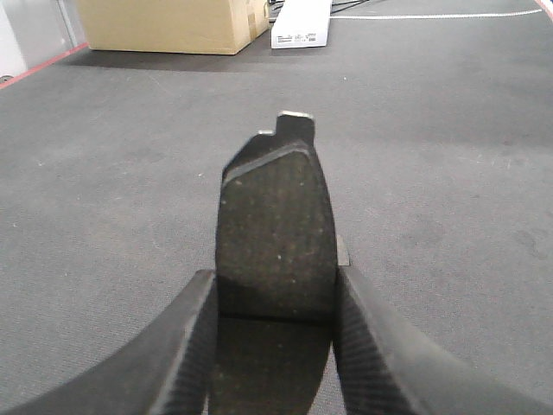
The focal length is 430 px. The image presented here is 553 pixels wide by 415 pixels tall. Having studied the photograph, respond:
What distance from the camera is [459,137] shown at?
2.131ft

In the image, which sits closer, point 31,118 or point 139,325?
point 139,325

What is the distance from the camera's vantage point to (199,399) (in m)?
0.09

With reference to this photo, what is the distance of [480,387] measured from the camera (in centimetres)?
6.8

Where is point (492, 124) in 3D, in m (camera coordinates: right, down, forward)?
(0.342, -0.110, 0.675)

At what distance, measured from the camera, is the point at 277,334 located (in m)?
0.12

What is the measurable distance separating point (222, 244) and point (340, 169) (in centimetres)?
50.1

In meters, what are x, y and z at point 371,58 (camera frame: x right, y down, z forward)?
(0.218, -0.309, 0.973)

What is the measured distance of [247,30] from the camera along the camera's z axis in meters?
1.11

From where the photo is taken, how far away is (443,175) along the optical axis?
0.57m

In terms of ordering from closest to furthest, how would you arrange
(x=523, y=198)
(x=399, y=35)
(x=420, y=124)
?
1. (x=523, y=198)
2. (x=420, y=124)
3. (x=399, y=35)

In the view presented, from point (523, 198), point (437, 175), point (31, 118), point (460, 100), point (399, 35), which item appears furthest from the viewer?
point (399, 35)

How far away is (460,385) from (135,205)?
55.5 cm

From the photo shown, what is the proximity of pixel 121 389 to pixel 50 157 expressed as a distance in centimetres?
73.5

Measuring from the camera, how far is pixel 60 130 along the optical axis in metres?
0.80

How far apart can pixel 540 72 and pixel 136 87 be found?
0.82 metres

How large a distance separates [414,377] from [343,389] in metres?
0.04

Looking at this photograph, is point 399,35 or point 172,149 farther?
point 399,35

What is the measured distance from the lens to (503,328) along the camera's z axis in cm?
37.5

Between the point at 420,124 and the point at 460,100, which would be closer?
the point at 420,124

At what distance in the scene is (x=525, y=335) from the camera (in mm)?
369

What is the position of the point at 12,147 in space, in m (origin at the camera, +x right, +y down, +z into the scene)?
(-0.462, -0.082, 0.757)

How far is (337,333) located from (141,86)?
0.94 metres
